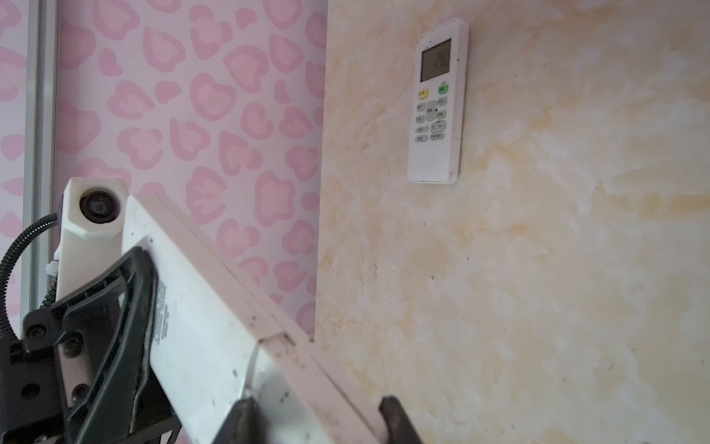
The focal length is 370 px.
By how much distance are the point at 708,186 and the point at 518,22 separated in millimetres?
157

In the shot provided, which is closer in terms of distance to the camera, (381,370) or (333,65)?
(381,370)

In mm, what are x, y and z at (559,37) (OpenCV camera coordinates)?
(134, -115, 257)

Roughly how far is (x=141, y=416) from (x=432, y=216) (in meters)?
0.28

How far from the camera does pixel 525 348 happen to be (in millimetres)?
276

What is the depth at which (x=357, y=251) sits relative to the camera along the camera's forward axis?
18.80 inches

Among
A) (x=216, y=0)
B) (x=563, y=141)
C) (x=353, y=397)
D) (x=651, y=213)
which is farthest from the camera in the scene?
(x=216, y=0)

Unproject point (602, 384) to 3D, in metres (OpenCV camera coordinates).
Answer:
(0.142, 0.088, 0.234)

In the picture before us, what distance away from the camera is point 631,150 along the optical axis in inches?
8.74

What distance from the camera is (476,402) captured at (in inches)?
12.28

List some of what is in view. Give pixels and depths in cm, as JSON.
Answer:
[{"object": "remote", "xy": [438, 114], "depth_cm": 32.8}]

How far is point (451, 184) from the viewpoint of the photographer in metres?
0.34

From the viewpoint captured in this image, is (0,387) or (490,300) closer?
(0,387)

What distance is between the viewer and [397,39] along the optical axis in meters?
0.41

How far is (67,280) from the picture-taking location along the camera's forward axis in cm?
18.8

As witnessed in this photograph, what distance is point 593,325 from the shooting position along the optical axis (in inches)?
9.39

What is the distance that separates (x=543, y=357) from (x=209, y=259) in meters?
0.24

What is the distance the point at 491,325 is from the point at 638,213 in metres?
0.12
